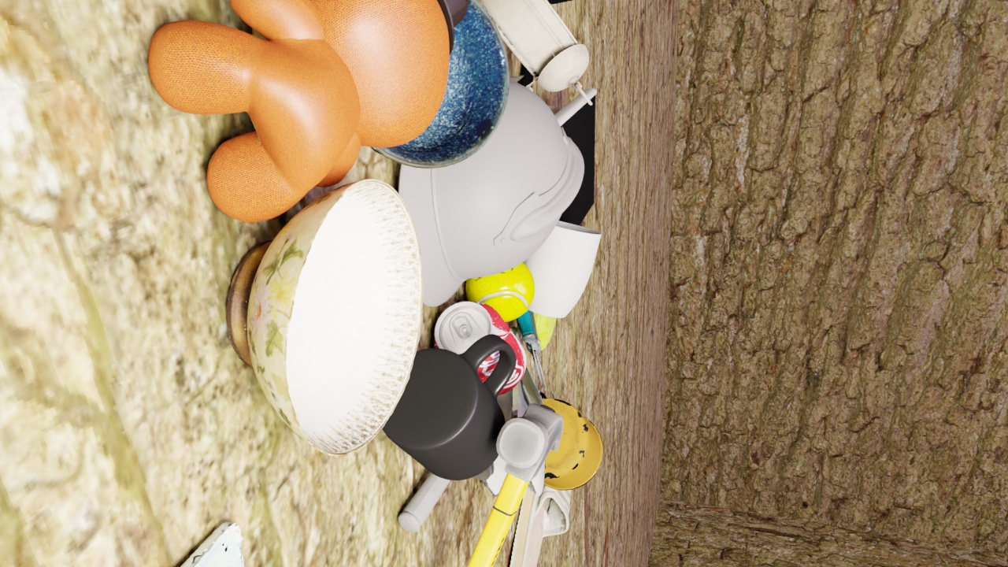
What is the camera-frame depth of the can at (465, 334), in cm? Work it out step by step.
Edges: (440, 313), (523, 376)
Physical span across the line of sight ≈ 9.3 cm
Span in the image = √((523 − 440)² + (376 − 313)²) = 104 px
Focal length ≈ 720 px
Depth = focal length × physical span / span in the image = 720 × 9.3 / 104 = 64.4 cm
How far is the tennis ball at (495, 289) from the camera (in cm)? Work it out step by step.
Edges: (467, 298), (533, 278)
Physical span across the line of sight ≈ 6.6 cm
Span in the image = √((533 − 467)² + (298 − 278)²) = 69 px
Depth = focal length × physical span / span in the image = 720 × 6.6 / 69 = 68.9 cm
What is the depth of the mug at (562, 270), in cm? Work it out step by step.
Edges: (571, 224), (544, 316)
Physical span across the line of sight ≈ 9.8 cm
Span in the image = √((571 − 544)² + (316 − 224)²) = 96 px
Depth = focal length × physical span / span in the image = 720 × 9.8 / 96 = 73.5 cm
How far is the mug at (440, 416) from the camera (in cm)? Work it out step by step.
Edges: (449, 351), (449, 480)
Physical span across the line of sight ≈ 10.0 cm
Span in the image = 480 − 351 = 129 px
Depth = focal length × physical span / span in the image = 720 × 10.0 / 129 = 55.8 cm
